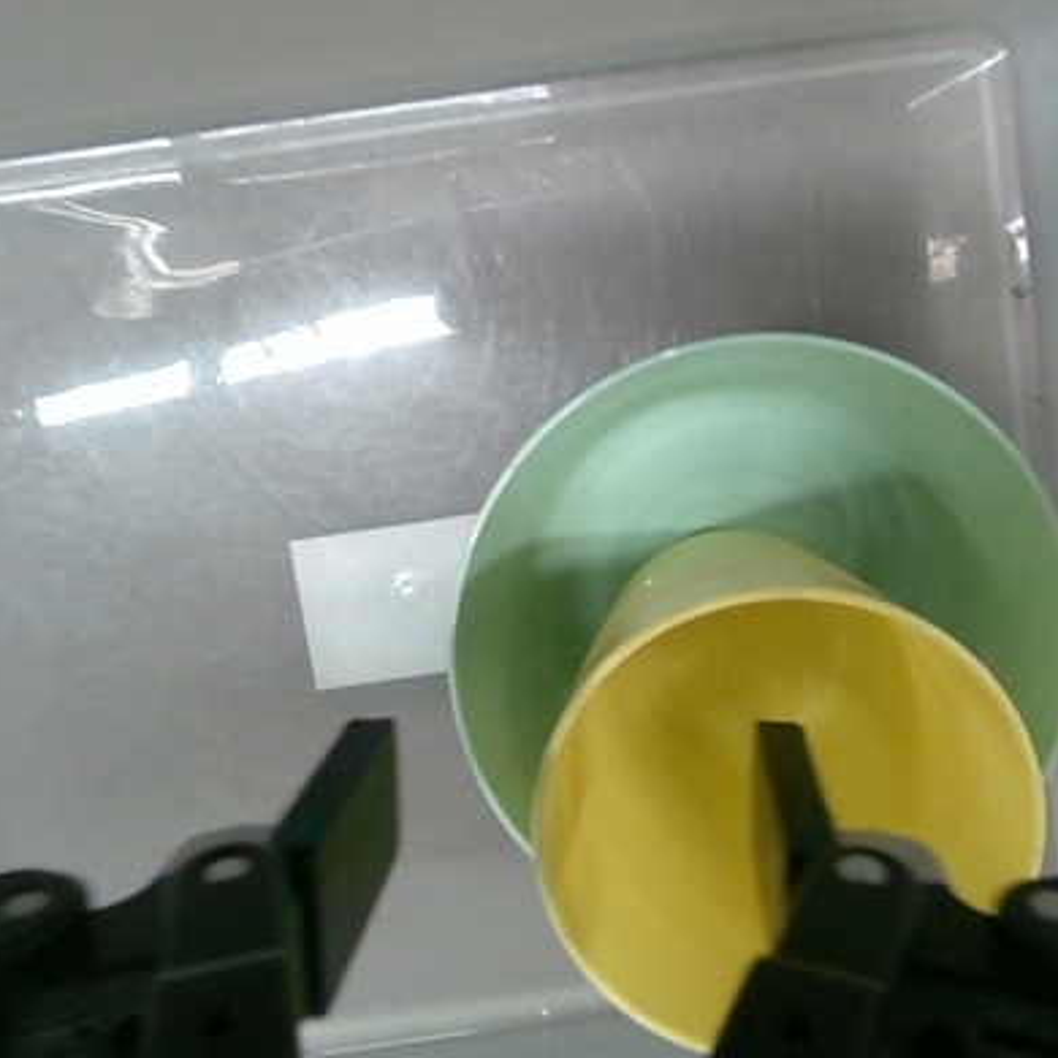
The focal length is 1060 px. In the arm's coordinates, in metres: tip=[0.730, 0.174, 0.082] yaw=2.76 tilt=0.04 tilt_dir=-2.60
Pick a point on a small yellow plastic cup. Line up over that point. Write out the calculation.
Small yellow plastic cup: pixel (679, 801)
Going straight down, the gripper lands at: (573, 797)
Gap right in the image ≈ 0.020 m
Gap up in the image ≈ -0.019 m
Image right, in the arm's axes = (cos(yaw), sin(yaw)) = (cos(2.76), sin(2.76)) = (-0.928, 0.372)
Image up, in the arm's axes = (-sin(yaw), cos(yaw)) = (-0.372, -0.928)
Move = gap right × image right + gap up × image up = 0.020 × (-0.928, 0.372) + (-0.019) × (-0.372, -0.928) = (-0.011, 0.025) m
New position = tip + move = (0.730, 0.174) + (-0.011, 0.025) = (0.719, 0.199) m
Distance to move = √((-0.011)² + 0.025²) = 0.027 m
Lined up already (within 0.02 m)? 0.027 ≥ 0.02, so no
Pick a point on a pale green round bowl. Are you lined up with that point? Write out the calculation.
Pale green round bowl: pixel (847, 467)
Going straight down, the gripper lands at: (573, 797)
Gap right in the image ≈ 0.060 m
Gap up in the image ≈ 0.046 m
Image right, in the arm's axes = (cos(yaw), sin(yaw)) = (cos(2.76), sin(2.76)) = (-0.928, 0.372)
Image up, in the arm's axes = (-sin(yaw), cos(yaw)) = (-0.372, -0.928)
Move = gap right × image right + gap up × image up = 0.060 × (-0.928, 0.372) + 0.046 × (-0.372, -0.928) = (-0.073, -0.020) m
New position = tip + move = (0.730, 0.174) + (-0.073, -0.020) = (0.657, 0.154) m
Distance to move = √((-0.073)² + (-0.020)²) = 0.076 m
Lined up (within 0.02 m)? 0.076 ≥ 0.02, so no
